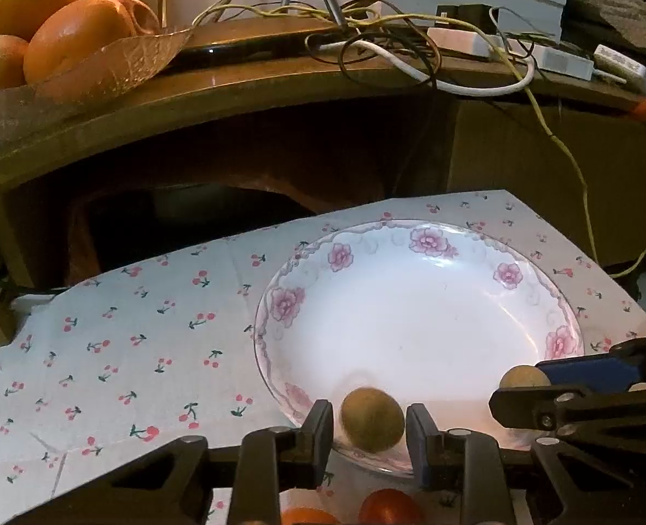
For this image, determine the depth of the spot at (370, 420). [cm] 14.1
Of the spot at (603, 467) and the spot at (268, 335), is the latter farther from the camera? Write 1 for yes and 0 for no. 1
What is the depth value of the spot at (80, 52)? [cm] 20.0
Please tell me the depth of the spot at (80, 216) as seen from the camera. [cm] 32.3
Find the depth of the spot at (71, 475). [cm] 17.4
How far is the spot at (301, 228) from me, looking through this camera? [cm] 34.1
Now find how far the spot at (80, 216) is from the spot at (80, 52). [cm] 16.6
